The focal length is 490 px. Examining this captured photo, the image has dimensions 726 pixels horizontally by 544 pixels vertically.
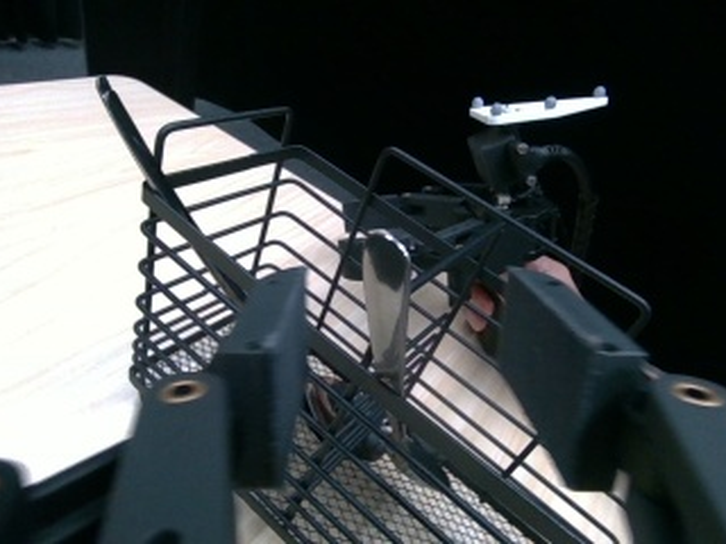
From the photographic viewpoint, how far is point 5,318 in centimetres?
25.9

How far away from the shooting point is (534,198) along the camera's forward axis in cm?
30.0

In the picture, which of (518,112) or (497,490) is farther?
(518,112)

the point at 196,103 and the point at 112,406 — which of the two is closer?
the point at 112,406

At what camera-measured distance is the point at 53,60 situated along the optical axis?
205.6 centimetres

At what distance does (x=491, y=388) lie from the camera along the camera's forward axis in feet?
1.04

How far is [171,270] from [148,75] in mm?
1406

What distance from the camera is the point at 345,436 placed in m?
0.22

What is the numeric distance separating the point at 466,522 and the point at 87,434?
0.18 metres

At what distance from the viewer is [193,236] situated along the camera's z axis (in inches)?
6.01

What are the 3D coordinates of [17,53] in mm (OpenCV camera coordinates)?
(-1424, -902, 2010)

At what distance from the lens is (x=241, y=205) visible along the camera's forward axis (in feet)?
1.33

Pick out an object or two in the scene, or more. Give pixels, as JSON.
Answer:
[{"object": "thin black handle", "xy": [134, 134]}, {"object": "silver utensil handle", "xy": [386, 298]}]

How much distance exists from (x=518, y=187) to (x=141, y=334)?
22.2cm

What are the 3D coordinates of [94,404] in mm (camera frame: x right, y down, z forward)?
(-129, 64, 236)

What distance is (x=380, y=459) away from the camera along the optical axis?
23.7 centimetres

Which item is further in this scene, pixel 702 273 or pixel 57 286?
pixel 702 273
